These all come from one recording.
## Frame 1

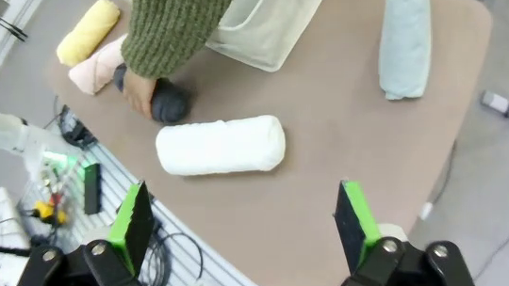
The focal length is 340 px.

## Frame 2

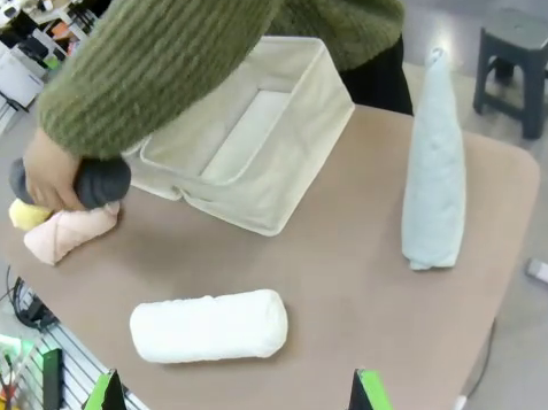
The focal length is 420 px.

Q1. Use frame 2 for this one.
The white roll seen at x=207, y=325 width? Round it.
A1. 9 centimeters.

